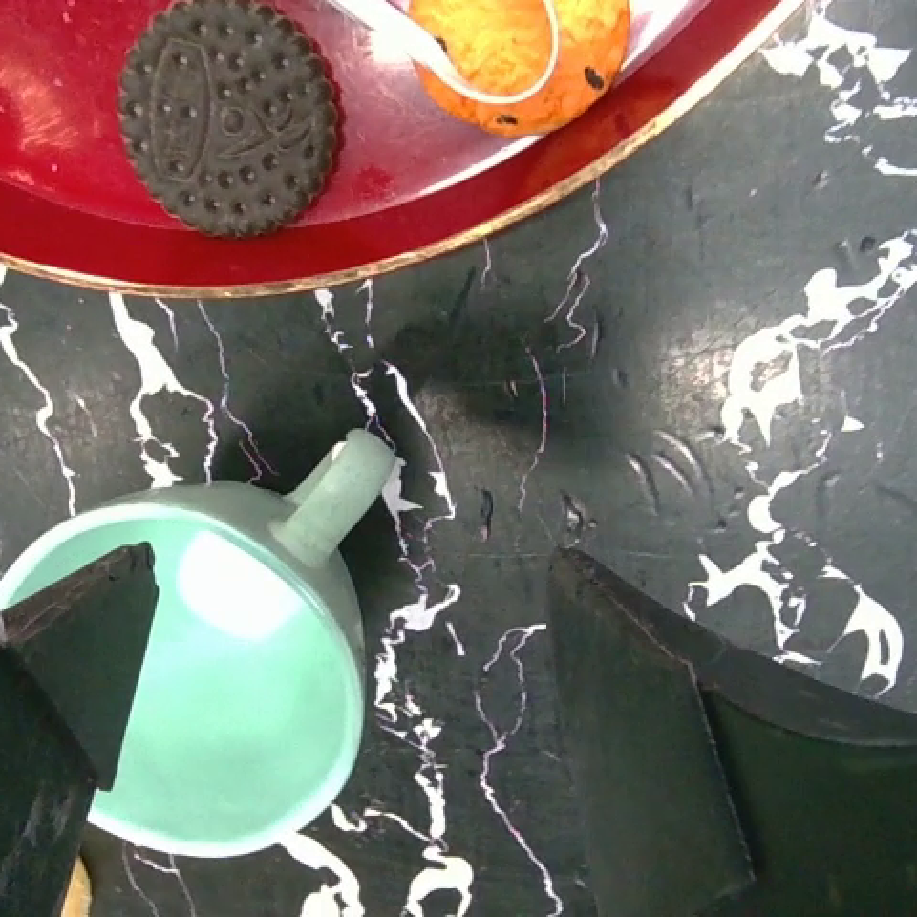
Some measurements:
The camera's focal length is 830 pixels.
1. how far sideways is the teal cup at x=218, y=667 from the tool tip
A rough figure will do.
left by 4 cm
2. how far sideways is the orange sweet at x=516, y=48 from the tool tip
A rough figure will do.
right by 3 cm
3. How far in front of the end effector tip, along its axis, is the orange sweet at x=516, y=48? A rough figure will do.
8 cm
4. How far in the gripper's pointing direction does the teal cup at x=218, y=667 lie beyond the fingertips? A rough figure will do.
2 cm
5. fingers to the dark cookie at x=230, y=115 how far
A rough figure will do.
10 cm
